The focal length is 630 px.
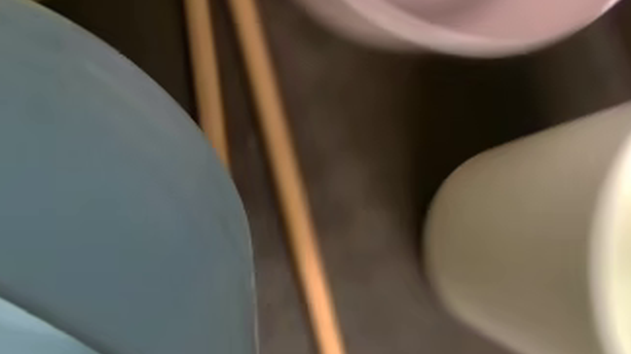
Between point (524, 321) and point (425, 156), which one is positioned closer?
point (524, 321)

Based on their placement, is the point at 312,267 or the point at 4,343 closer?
the point at 4,343

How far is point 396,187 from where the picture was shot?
0.657 ft

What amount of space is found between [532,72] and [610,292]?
0.115 m

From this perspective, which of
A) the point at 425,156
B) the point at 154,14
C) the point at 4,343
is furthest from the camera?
the point at 425,156

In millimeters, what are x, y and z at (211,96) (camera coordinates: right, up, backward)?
(-30, 23, -180)

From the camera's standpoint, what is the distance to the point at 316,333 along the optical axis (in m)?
0.190

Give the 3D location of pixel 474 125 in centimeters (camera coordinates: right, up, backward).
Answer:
(5.0, 1.7, -21.0)

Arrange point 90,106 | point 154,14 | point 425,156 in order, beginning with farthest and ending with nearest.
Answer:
point 425,156
point 154,14
point 90,106

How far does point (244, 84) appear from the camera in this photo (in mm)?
184

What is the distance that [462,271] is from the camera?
0.175m

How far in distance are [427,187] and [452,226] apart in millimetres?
25

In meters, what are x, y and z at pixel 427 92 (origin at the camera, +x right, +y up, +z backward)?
(0.035, 0.027, -0.205)

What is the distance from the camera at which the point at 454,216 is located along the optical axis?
0.182 metres

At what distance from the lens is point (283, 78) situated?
188 millimetres

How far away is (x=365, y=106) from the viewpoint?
7.76 inches

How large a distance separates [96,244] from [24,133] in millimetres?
15

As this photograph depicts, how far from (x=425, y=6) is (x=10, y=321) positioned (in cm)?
14.8

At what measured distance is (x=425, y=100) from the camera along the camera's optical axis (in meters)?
0.204

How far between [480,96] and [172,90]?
0.099 m

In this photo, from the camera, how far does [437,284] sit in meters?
0.199

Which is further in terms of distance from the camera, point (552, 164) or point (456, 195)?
point (456, 195)
